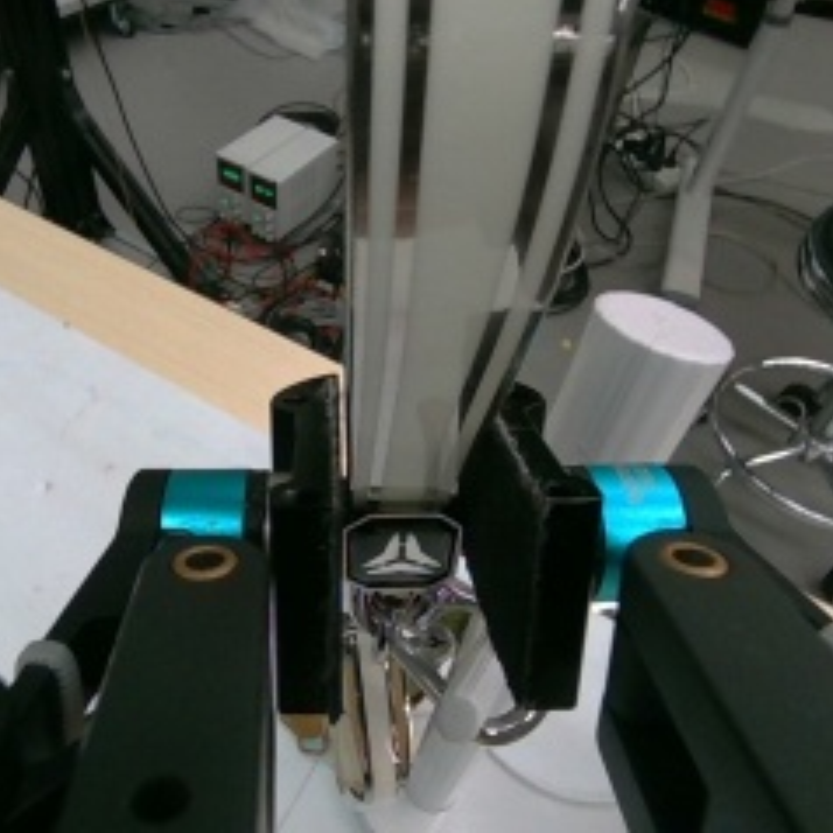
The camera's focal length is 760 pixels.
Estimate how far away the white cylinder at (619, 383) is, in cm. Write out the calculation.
Actual span ≈ 1.9 cm
Endpoints: (572, 363), (694, 416)
Span in pixels = √((694 − 572)² + (416 − 363)²) = 133 px
Depth = focal length × actual span / span in pixels = 760 × 1.9 / 133 = 10.9 cm
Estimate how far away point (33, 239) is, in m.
0.553
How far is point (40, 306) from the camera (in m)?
0.507
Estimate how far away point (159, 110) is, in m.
1.900
